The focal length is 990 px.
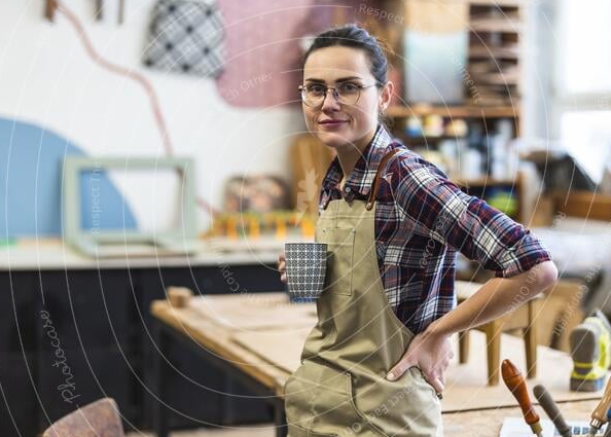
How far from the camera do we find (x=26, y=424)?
3.61 m

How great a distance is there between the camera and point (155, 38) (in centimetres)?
411

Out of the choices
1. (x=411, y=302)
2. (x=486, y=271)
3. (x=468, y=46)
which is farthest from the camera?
(x=468, y=46)

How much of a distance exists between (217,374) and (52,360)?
68 centimetres

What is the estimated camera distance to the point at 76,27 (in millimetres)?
3904

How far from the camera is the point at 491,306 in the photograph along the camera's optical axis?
4.47 feet

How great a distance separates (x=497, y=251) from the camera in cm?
133

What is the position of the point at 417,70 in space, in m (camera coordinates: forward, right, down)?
(3.86, 0.43, -0.57)

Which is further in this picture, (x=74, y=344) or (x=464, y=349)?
(x=74, y=344)

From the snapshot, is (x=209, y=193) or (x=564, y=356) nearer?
(x=564, y=356)

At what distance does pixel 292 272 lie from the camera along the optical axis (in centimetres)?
150

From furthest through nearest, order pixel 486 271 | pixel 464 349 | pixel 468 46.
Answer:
pixel 468 46
pixel 486 271
pixel 464 349

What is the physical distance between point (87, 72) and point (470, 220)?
290 cm

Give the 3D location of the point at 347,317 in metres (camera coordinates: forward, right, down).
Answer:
(1.48, 0.06, 0.15)

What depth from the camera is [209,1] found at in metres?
4.15

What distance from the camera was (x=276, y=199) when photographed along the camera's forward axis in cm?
437

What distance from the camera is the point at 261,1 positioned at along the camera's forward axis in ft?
13.6

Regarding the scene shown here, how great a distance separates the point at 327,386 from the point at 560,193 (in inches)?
114

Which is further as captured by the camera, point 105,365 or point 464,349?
point 105,365

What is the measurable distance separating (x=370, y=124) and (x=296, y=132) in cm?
286

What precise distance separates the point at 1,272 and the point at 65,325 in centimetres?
30

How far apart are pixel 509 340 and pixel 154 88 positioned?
7.47 ft

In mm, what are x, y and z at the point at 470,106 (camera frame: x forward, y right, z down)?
(4133, 687, -466)
